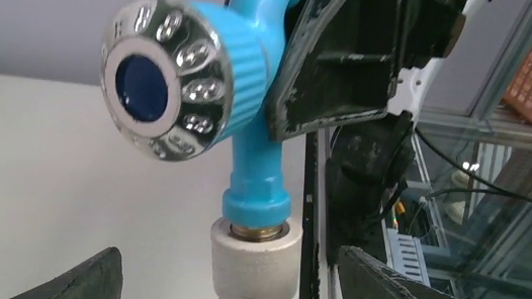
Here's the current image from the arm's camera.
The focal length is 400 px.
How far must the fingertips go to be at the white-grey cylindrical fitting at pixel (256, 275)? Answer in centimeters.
Approx. 1.2 cm

